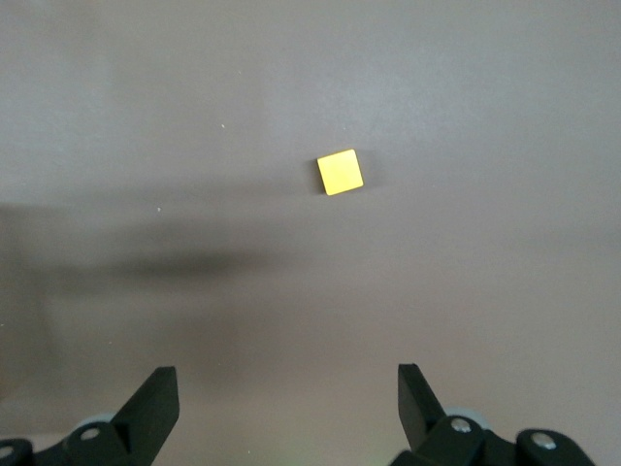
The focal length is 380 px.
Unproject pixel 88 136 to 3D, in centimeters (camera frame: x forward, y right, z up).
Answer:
(52.4, -31.6, 13.8)

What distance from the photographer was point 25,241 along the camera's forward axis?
1.846 feet

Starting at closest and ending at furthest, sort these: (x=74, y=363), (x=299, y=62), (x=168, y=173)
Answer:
(x=299, y=62) < (x=168, y=173) < (x=74, y=363)

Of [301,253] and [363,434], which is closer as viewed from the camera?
[301,253]

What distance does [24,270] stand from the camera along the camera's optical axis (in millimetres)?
574

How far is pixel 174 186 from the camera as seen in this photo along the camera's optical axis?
541mm

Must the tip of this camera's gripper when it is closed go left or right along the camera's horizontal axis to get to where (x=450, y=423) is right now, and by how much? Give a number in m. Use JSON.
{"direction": "right", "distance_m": 0.050}

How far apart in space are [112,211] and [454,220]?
1.654 feet

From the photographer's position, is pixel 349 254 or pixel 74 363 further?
pixel 74 363

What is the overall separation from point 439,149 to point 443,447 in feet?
1.591

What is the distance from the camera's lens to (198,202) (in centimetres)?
54.7

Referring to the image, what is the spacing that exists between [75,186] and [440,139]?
527 millimetres

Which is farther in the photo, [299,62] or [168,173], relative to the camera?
[168,173]

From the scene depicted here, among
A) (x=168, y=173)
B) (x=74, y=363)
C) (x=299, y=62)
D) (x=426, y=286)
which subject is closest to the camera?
(x=299, y=62)

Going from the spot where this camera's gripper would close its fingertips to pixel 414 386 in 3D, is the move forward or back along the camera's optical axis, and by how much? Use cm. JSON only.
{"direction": "back", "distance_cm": 3.6}

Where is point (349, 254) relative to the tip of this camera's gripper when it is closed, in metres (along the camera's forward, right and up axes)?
(0.400, 0.066, 0.029)

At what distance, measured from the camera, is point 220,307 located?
1.924 feet

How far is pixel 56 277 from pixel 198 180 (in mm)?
276

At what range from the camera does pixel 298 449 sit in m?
0.652

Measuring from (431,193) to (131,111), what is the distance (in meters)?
0.437

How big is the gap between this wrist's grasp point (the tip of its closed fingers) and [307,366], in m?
0.474

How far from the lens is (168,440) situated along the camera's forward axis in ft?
2.125

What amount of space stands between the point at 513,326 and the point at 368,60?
18.09 inches

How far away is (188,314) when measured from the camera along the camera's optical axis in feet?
1.935

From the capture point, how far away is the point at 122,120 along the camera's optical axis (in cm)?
51.9

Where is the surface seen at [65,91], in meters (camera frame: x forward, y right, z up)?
(0.510, -0.339, 0.196)

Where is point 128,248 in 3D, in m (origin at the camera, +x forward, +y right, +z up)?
(0.564, -0.278, -0.020)
